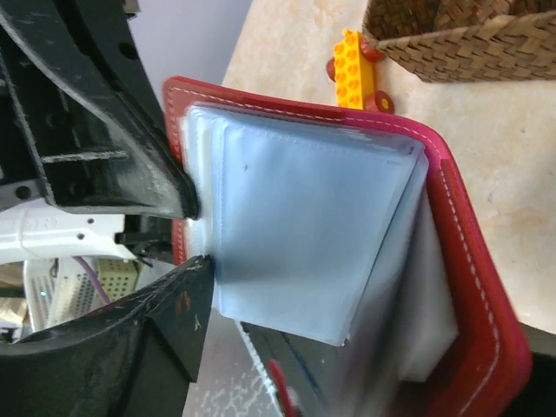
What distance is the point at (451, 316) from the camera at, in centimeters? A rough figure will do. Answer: 8 centimeters
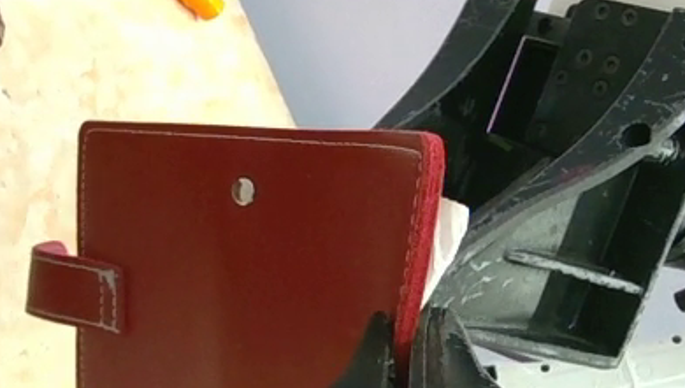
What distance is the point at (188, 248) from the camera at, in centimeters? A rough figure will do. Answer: 17 centimeters
